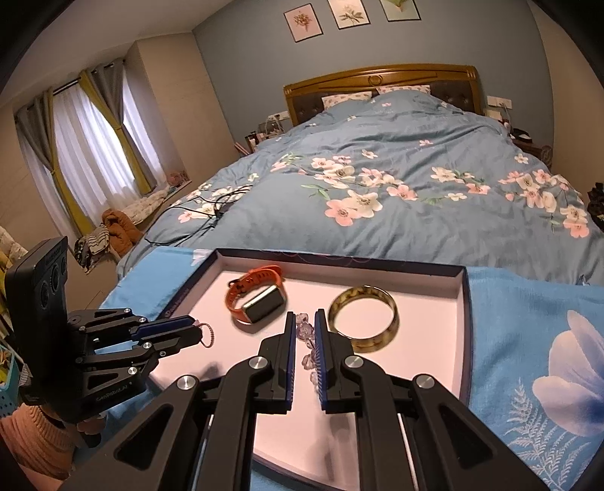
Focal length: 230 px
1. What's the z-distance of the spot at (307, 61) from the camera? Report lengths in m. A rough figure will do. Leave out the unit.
1.59
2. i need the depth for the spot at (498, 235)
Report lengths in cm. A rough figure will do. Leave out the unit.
33
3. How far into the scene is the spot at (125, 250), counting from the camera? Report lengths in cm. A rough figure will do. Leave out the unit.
155
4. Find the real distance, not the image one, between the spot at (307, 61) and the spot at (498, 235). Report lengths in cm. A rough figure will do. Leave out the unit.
225
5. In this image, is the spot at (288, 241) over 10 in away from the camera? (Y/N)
Y.
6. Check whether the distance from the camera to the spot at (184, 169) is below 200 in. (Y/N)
Y.
